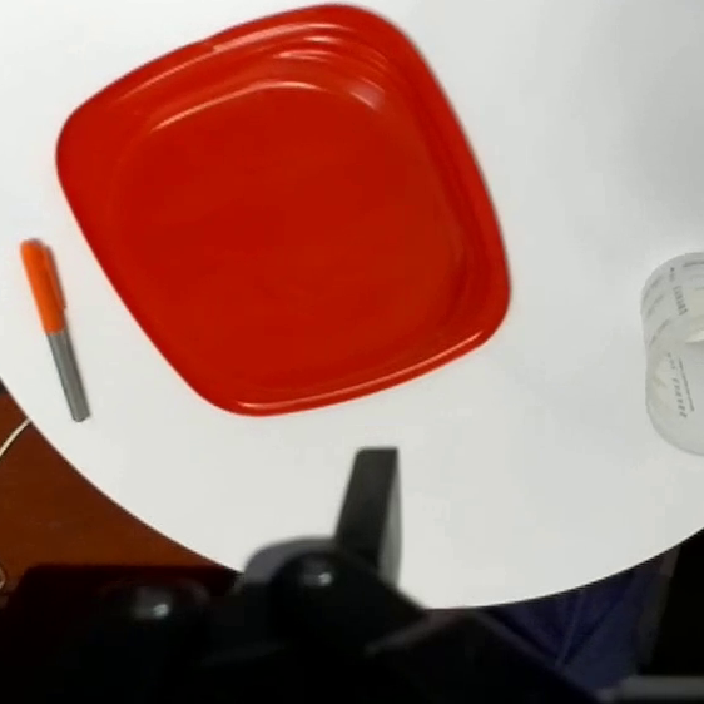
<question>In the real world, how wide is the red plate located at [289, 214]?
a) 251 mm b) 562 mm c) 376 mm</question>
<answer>a)</answer>
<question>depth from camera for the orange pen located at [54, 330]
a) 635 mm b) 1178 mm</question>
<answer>a)</answer>
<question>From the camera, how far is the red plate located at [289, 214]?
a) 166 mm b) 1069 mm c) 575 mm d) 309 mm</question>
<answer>c)</answer>
